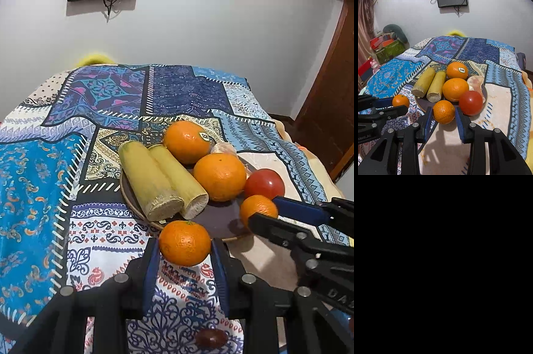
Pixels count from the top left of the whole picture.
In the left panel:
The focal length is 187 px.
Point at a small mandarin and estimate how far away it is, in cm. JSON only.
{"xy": [185, 243], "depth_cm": 10.7}
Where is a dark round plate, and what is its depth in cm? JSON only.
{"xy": [216, 218], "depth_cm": 20.7}
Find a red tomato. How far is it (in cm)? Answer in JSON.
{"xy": [265, 184], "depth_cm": 19.3}
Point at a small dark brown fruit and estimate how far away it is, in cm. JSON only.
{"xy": [212, 338], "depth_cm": 12.3}
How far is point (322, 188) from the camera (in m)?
0.305
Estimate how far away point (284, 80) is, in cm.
144.7
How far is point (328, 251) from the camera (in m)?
0.083
